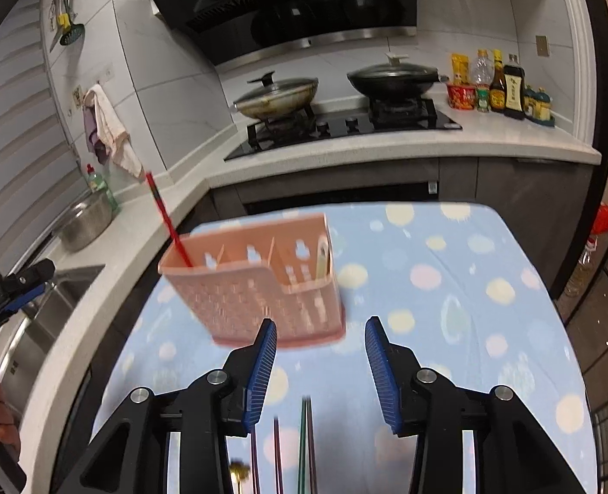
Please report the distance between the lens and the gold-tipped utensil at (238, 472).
194 mm
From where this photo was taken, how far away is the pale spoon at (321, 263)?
292 mm
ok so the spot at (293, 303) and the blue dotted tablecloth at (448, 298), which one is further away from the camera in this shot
the blue dotted tablecloth at (448, 298)
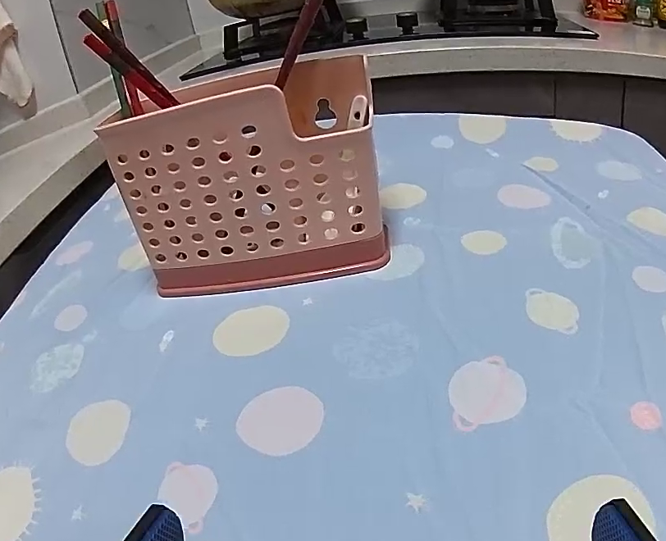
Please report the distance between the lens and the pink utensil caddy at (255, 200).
337 mm
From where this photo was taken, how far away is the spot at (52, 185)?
589 mm
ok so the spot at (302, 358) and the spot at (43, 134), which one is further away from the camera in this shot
the spot at (43, 134)
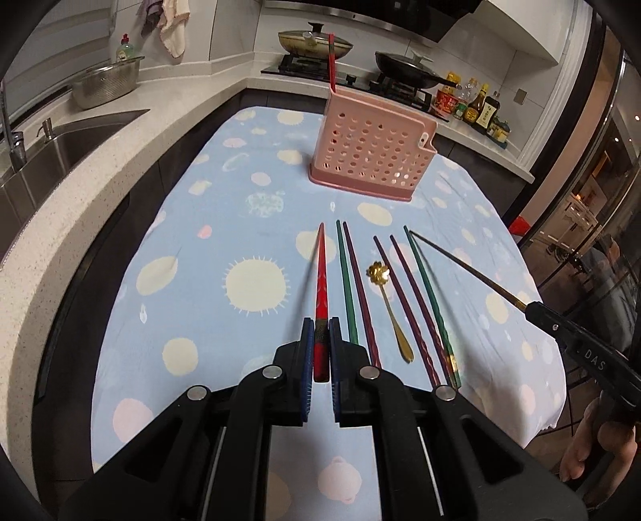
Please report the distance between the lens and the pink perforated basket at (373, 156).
334 mm
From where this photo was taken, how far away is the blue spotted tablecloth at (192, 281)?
221 mm
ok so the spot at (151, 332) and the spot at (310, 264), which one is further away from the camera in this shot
the spot at (310, 264)
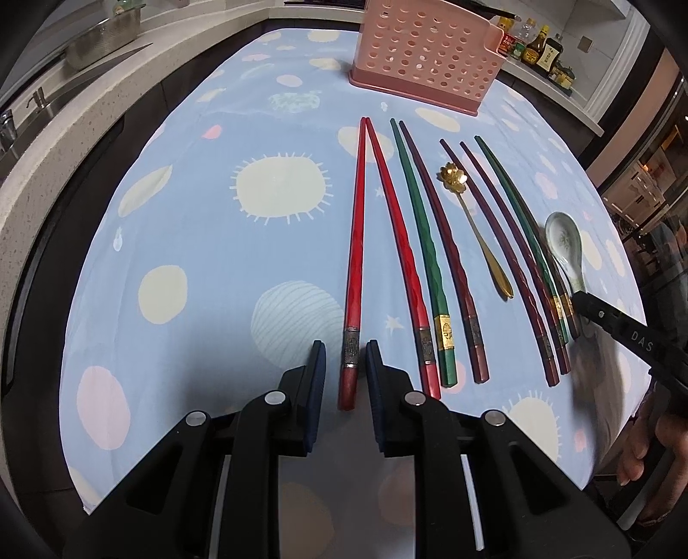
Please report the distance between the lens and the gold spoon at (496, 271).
163 mm
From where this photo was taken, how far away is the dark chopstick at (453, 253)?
161 mm
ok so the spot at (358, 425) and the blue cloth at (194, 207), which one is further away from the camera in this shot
the blue cloth at (194, 207)
